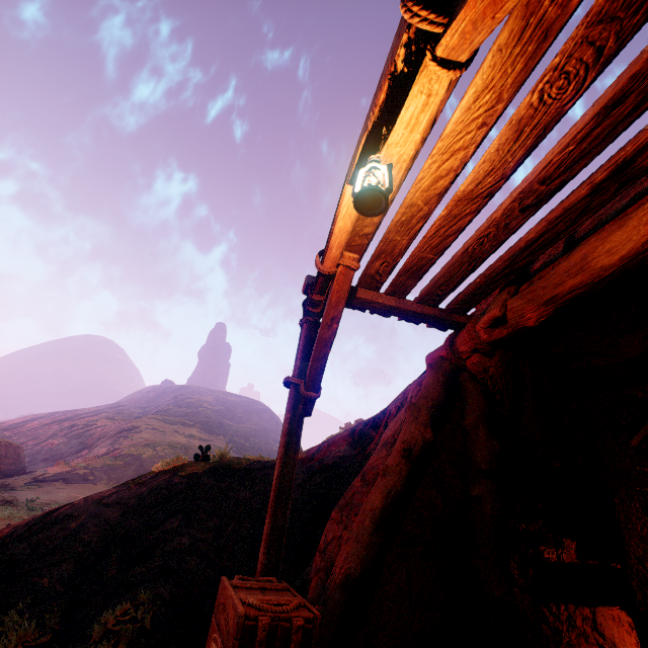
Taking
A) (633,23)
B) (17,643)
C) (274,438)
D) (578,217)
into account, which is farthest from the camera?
(274,438)

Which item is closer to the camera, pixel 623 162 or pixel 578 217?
pixel 623 162

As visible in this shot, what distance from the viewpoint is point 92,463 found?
3081 cm

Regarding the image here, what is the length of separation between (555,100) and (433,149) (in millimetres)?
817

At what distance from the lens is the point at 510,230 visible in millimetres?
3223

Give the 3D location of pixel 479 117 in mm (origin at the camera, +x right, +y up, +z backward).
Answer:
(1146, 1519, -2389)

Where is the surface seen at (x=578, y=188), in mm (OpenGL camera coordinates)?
(2194, 1164, -2791)

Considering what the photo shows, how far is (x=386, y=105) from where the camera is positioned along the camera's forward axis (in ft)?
6.86

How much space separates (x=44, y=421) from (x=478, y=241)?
8297cm

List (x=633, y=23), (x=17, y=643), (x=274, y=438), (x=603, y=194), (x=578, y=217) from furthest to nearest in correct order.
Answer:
(x=274, y=438)
(x=17, y=643)
(x=578, y=217)
(x=603, y=194)
(x=633, y=23)

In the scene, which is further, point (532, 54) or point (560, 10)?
point (532, 54)

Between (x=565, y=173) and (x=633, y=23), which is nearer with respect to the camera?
(x=633, y=23)

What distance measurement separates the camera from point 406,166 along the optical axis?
2.79 m

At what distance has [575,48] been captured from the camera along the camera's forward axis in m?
1.97

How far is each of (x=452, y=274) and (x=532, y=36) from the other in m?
2.28

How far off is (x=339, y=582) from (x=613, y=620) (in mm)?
4085

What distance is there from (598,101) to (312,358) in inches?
130

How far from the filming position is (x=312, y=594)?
3.64 m

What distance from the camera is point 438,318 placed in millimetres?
4570

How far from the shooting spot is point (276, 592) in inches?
120

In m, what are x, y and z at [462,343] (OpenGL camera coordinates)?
(1.95, -0.28, -4.57)

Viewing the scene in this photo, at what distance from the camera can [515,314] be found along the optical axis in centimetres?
367

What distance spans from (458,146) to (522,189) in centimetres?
75
